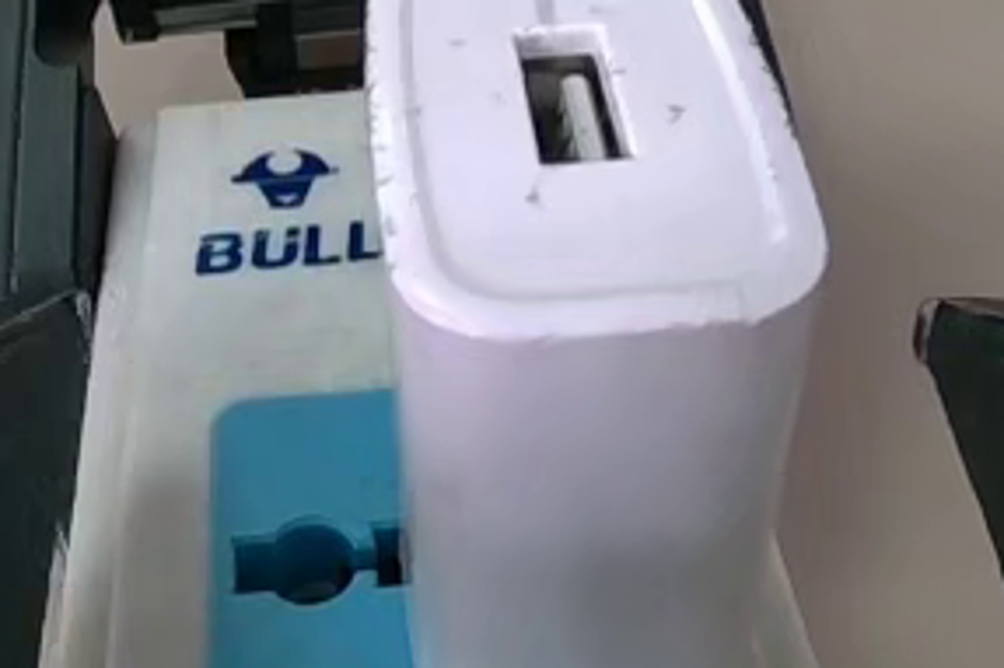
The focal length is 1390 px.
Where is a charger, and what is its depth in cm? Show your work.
Position in the image: (578, 375)
Edge pixels: (400, 363), (808, 330)
Apparent size = sqrt((808 - 400)^2 + (363 - 330)^2) = 409 px
Actual size ≈ 2.2 cm
Distance from the camera = focal length * actual size / apparent size = 1390 * 2.2 / 409 = 7.5 cm
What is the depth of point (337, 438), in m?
0.115
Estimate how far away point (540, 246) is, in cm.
7.5
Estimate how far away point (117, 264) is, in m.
0.136
